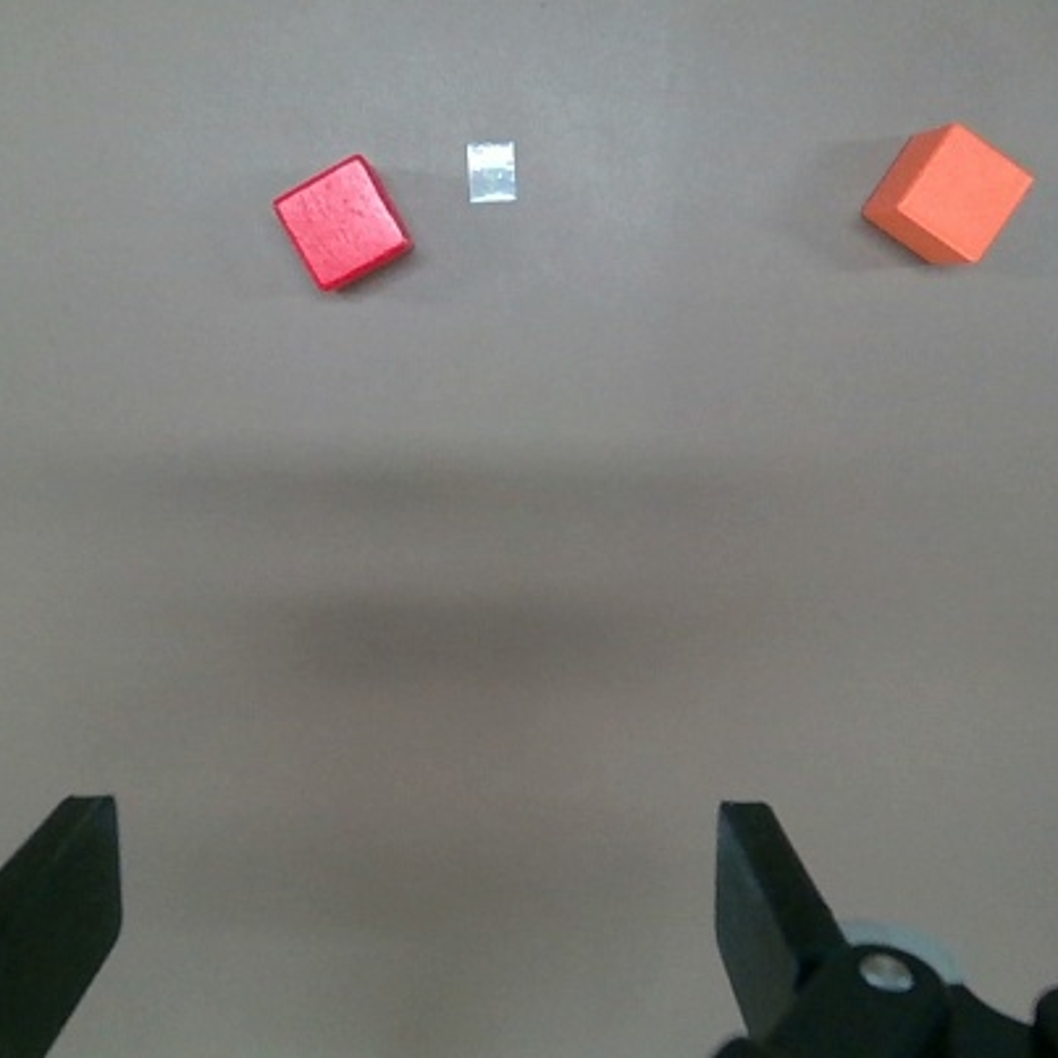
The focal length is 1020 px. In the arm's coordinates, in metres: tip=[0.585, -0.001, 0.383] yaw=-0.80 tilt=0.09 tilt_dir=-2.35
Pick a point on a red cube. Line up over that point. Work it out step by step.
Red cube: at (342, 224)
Spot straight below the gripper: (465, 424)
Gap right in the picture ~ -0.055 m
Gap up in the picture ~ 0.106 m
Picture right, in the arm's axes = (cos(yaw), sin(yaw)) = (cos(-0.80), sin(-0.80)) = (0.697, -0.717)
Picture up, in the arm's axes = (-sin(yaw), cos(yaw)) = (0.717, 0.697)
Move = gap right * picture right + gap up * picture up = -0.055 * (0.697, -0.717) + 0.106 * (0.717, 0.697) = (0.038, 0.113) m
Target = tip + move = (0.585, -0.001) + (0.038, 0.113) = (0.623, 0.112) m
Distance to move = sqrt(0.038**2 + 0.113**2) = 0.119 m
Lined up to begin with (within 0.02 m)? 0.119 >= 0.02, so no
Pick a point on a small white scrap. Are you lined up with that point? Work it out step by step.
Small white scrap: at (492, 177)
Spot straight below the gripper: (465, 424)
Gap right in the picture ~ 0.018 m
Gap up in the picture ~ 0.130 m
Picture right, in the arm's axes = (cos(yaw), sin(yaw)) = (cos(-0.80), sin(-0.80)) = (0.697, -0.717)
Picture up, in the arm's axes = (-sin(yaw), cos(yaw)) = (0.717, 0.697)
Move = gap right * picture right + gap up * picture up = 0.018 * (0.697, -0.717) + 0.130 * (0.717, 0.697) = (0.106, 0.078) m
Target = tip + move = (0.585, -0.001) + (0.106, 0.078) = (0.691, 0.077) m
Distance to move = sqrt(0.106**2 + 0.078**2) = 0.132 m
Lined up (within 0.02 m)? 0.132 >= 0.02, so no
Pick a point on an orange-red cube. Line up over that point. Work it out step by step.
Orange-red cube: at (946, 195)
Spot straight below the gripper: (465, 424)
Gap right in the picture ~ 0.235 m
Gap up in the picture ~ 0.113 m
Picture right, in the arm's axes = (cos(yaw), sin(yaw)) = (cos(-0.80), sin(-0.80)) = (0.697, -0.717)
Picture up, in the arm's axes = (-sin(yaw), cos(yaw)) = (0.717, 0.697)
Move = gap right * picture right + gap up * picture up = 0.235 * (0.697, -0.717) + 0.113 * (0.717, 0.697) = (0.245, -0.090) m
Target = tip + move = (0.585, -0.001) + (0.245, -0.090) = (0.830, -0.091) m
Distance to move = sqrt(0.245**2 + (-0.090)**2) = 0.261 m
Lined up to begin with (within 0.02 m)? 0.261 >= 0.02, so no
